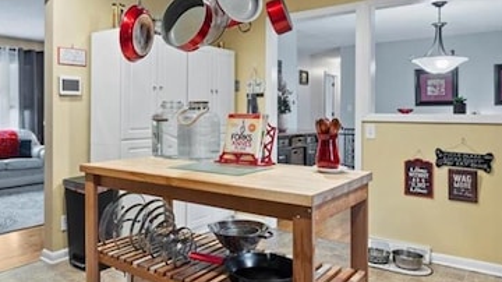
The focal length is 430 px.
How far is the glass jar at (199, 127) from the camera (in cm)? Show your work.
Edge pixels: (199, 101), (199, 159)
True size ~ 29.7 cm
Apparent size = 159 - 101 = 58 px
Distance = focal length * true size / apparent size = 430 * 29.7 / 58 = 220.2 cm
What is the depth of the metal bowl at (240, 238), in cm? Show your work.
Edge pixels: (217, 239), (271, 229)
True size ~ 24.4 cm
Apparent size = sqrt((271 - 217)**2 + (239 - 229)**2) = 55 px
Distance = focal length * true size / apparent size = 430 * 24.4 / 55 = 190.8 cm
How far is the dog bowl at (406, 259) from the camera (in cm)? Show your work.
Edge pixels: (392, 257), (424, 261)
True size ~ 24.2 cm
Apparent size = sqrt((424 - 392)**2 + (261 - 257)**2) = 32 px
Distance = focal length * true size / apparent size = 430 * 24.2 / 32 = 325.2 cm
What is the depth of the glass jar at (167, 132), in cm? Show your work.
Edge pixels: (169, 100), (162, 156)
True size ~ 32.1 cm
Apparent size = sqrt((169 - 162)**2 + (156 - 100)**2) = 56 px
Distance = focal length * true size / apparent size = 430 * 32.1 / 56 = 246.5 cm
